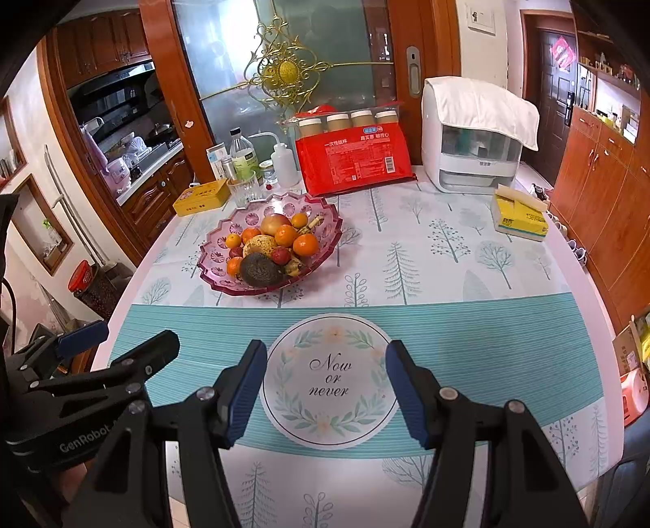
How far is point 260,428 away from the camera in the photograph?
11.30 inches

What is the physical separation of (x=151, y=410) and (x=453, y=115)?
59.8 centimetres

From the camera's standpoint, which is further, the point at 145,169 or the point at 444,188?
the point at 145,169

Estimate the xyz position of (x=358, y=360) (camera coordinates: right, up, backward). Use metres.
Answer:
(0.046, -0.114, -0.336)

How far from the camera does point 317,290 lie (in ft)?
1.40

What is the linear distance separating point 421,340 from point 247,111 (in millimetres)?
788

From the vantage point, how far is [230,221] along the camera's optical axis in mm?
505

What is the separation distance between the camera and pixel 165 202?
1.44 metres

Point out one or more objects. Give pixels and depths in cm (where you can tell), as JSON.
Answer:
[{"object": "dark avocado", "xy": [260, 269], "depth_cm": 37.6}, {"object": "apple", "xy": [273, 223], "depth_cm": 45.8}, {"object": "pink glass fruit bowl", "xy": [325, 235]}]

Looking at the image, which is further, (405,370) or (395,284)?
(395,284)

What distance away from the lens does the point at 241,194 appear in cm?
60.1

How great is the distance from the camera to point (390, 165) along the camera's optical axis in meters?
0.57

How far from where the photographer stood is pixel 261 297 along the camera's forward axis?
43.4 centimetres

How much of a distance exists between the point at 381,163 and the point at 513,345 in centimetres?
49.9

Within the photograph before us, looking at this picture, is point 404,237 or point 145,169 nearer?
point 404,237

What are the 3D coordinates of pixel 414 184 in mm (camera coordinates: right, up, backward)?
(239, 257, -604)

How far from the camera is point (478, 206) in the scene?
51.6cm

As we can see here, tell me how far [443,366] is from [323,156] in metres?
0.50
